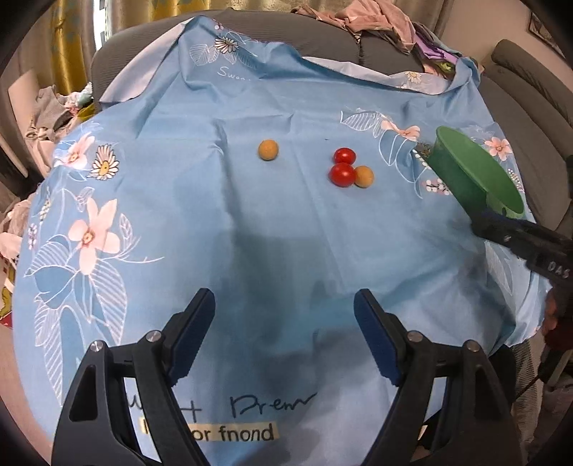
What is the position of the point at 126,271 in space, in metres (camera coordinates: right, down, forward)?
(-0.142, 0.033, 0.154)

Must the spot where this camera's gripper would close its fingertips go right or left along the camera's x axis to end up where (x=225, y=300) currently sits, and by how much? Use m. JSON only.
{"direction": "left", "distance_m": 0.045}

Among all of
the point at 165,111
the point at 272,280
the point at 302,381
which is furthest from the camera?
the point at 165,111

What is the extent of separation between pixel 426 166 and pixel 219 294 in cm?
30.2

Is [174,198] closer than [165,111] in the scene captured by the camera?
Yes

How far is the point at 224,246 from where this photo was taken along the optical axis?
158mm

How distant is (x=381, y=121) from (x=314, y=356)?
1.198 feet

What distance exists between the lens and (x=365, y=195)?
249mm

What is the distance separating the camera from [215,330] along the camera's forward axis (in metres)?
0.14

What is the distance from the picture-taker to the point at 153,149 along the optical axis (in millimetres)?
218

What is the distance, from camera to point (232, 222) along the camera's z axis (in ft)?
0.54

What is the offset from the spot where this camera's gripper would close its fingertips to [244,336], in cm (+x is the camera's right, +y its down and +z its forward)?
(-3.0, 3.6, 0.9)

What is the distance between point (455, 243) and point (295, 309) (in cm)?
19.7

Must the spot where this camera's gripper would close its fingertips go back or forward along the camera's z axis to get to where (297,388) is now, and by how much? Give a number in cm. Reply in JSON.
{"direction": "back", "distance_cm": 2.1}

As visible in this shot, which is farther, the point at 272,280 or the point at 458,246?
the point at 458,246

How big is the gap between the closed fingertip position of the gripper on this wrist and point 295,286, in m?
0.04

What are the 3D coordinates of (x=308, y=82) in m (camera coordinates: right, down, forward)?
(0.052, -0.380, 0.454)

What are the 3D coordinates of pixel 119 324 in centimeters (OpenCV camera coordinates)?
(-13.5, 7.2, 12.7)

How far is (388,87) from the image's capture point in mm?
509

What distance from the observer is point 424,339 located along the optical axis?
0.215 ft

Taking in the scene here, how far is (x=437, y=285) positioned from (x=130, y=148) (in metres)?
0.38

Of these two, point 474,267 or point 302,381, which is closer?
point 302,381

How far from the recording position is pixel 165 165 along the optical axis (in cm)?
21.4

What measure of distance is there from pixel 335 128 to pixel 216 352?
1.071ft

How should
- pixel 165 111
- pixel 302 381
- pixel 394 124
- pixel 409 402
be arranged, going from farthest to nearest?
pixel 394 124 → pixel 165 111 → pixel 302 381 → pixel 409 402

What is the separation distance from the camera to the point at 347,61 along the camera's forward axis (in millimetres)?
474
